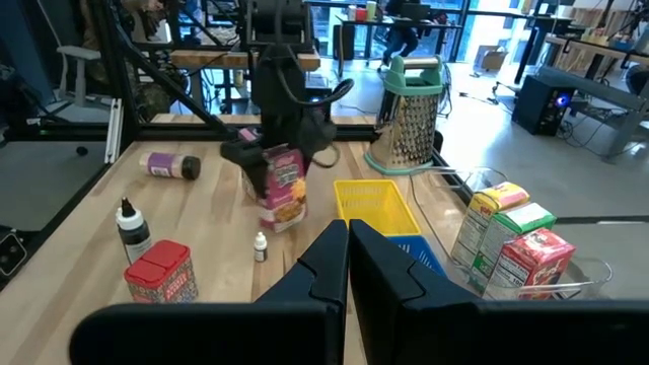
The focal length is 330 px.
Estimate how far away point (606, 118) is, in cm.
269.7
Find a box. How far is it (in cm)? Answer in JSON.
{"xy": [534, 258], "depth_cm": 34.4}
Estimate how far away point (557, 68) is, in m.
3.291
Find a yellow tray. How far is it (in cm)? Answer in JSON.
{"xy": [370, 202], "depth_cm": 60.5}
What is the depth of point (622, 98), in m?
2.490
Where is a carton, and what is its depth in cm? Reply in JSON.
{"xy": [517, 221], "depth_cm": 36.7}
